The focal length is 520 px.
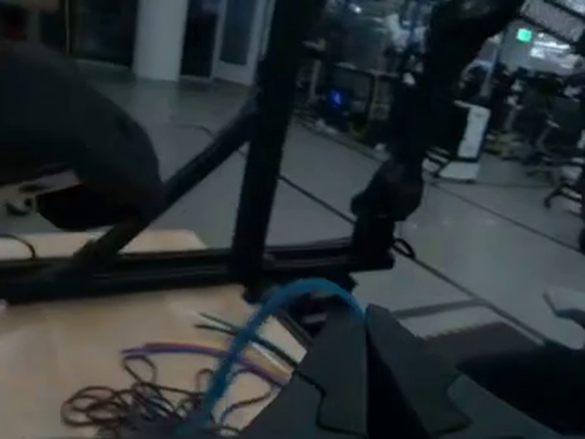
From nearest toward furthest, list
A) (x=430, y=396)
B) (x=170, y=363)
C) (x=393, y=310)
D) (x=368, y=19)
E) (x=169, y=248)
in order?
(x=430, y=396), (x=170, y=363), (x=169, y=248), (x=393, y=310), (x=368, y=19)

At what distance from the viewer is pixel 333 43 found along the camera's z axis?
526.8cm

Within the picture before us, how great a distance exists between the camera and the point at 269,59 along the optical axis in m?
0.598

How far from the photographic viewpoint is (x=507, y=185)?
547.9 cm

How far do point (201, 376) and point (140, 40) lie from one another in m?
5.404

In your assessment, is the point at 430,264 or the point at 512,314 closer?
the point at 512,314

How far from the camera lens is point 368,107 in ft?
17.073

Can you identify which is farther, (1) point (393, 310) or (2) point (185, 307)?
(1) point (393, 310)

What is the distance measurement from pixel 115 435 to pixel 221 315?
22.2 centimetres

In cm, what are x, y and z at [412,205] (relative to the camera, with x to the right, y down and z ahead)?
(18.5, -2.0, 78.5)

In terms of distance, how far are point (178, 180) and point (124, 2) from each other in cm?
527.3

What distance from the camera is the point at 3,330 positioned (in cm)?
51.2

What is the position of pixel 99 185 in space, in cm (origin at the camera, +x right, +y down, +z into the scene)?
(-4.8, -0.8, 13.1)

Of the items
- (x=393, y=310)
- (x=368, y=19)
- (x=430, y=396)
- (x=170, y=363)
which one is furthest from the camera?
(x=368, y=19)

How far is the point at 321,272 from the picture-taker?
2.549 ft

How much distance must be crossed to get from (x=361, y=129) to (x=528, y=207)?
1.803 m

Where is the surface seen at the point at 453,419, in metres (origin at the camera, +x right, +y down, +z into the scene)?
(0.020, 0.024, 0.061)

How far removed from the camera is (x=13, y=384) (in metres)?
0.445

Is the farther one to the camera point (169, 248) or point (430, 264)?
point (430, 264)

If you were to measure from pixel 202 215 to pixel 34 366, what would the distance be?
238.6cm

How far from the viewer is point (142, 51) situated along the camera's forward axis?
211.35 inches

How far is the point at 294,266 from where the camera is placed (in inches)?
29.43

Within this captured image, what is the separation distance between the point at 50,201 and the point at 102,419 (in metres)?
0.325
